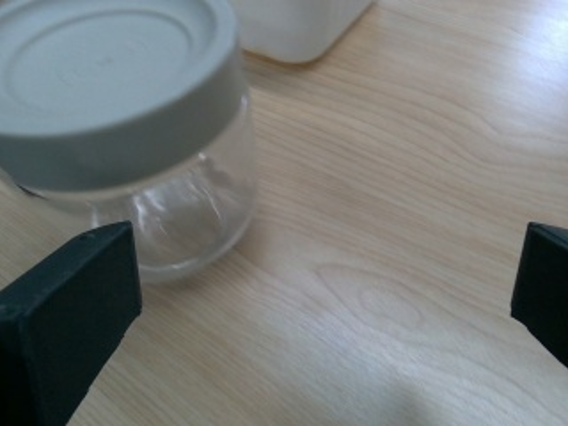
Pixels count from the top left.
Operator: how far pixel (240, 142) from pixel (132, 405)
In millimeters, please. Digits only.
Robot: 128
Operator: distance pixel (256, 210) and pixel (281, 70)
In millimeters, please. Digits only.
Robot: 108
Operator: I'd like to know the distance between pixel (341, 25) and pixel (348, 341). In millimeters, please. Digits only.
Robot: 192
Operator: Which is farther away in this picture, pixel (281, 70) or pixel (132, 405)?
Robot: pixel (281, 70)
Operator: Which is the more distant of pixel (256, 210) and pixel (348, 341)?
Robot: pixel (256, 210)
